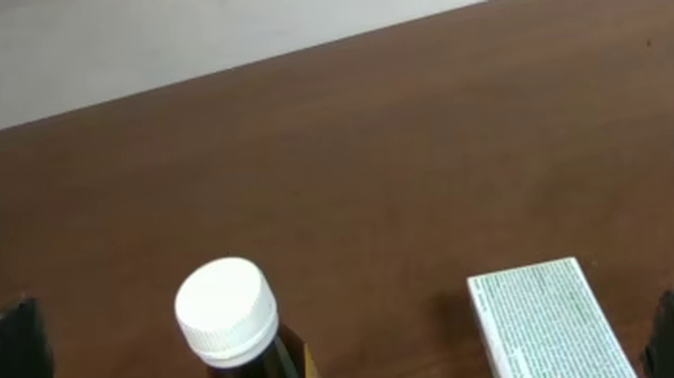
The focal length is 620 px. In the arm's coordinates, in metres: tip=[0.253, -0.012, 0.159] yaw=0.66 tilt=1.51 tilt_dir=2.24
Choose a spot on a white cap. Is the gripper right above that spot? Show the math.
White cap: at (224, 298)
Where the gripper would land: below the image
Error right in the image ~ -0.047 m
Error up in the image ~ 0.059 m
Image right, in the arm's axes = (cos(yaw), sin(yaw)) = (cos(0.66), sin(0.66)) = (0.790, 0.613)
Image up, in the arm's axes = (-sin(yaw), cos(yaw)) = (-0.613, 0.790)
Move = error right * image right + error up * image up = -0.047 * (0.790, 0.613) + 0.059 * (-0.613, 0.790) = (-0.073, 0.018) m
New position = tip + move = (0.253, -0.012) + (-0.073, 0.018) = (0.180, 0.006) m
Length of the move = sqrt((-0.073)**2 + 0.018**2) = 0.075 m
Lined up (within 0.02 m)? 0.075 >= 0.02, so no
